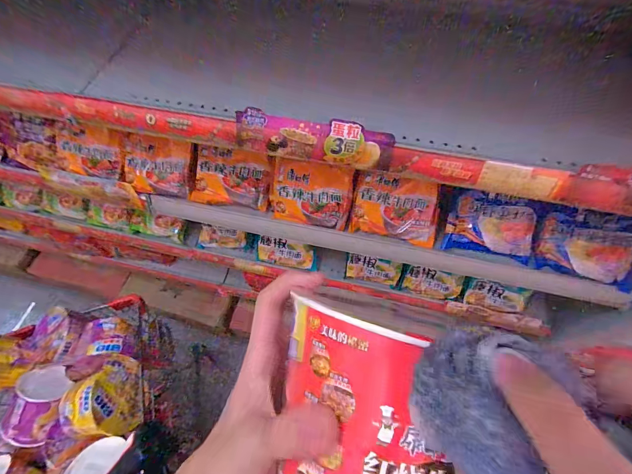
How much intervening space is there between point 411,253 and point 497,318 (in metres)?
0.259

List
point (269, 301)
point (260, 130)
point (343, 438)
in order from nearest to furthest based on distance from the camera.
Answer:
point (343, 438) → point (269, 301) → point (260, 130)

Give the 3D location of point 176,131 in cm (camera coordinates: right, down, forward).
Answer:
(-25.3, -19.0, 59.4)

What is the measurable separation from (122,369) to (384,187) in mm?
670

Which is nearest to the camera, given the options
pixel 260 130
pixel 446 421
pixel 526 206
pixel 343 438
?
pixel 446 421

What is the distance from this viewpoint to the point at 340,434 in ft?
0.506

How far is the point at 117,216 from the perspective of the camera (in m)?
0.858

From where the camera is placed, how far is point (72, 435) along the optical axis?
663 millimetres

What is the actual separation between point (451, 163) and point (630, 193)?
0.192 metres

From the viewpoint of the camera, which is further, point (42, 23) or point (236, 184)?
point (236, 184)

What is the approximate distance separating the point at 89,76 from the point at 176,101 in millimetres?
133

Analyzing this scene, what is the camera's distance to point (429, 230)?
1.944 ft

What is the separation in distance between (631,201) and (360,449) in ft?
1.382

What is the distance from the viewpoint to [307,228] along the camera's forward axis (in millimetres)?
788

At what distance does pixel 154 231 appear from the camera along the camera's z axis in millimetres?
863

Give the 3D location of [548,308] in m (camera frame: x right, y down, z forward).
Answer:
(0.514, 0.157, 0.724)

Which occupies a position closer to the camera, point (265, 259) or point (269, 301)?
point (269, 301)

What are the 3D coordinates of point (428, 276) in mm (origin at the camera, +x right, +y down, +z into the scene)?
(266, 94, 776)

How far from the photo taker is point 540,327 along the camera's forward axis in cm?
75.5

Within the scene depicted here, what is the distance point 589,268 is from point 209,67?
0.739m

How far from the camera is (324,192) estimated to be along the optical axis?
57.7 cm

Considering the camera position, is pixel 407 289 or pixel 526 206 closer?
pixel 526 206

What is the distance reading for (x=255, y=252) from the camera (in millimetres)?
848
